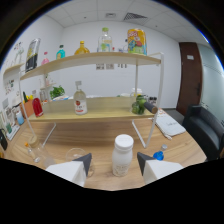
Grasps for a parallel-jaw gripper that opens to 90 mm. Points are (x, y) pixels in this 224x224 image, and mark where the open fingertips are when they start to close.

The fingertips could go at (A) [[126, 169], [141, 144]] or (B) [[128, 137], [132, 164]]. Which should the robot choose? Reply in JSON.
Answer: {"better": "B", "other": "slips"}

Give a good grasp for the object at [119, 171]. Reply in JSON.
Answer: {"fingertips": [[109, 149], [136, 152]]}

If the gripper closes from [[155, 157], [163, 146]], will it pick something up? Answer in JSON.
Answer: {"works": true}

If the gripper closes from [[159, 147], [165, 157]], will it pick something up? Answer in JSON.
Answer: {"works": true}

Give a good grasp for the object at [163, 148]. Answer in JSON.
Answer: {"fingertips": [[159, 148], [163, 156]]}

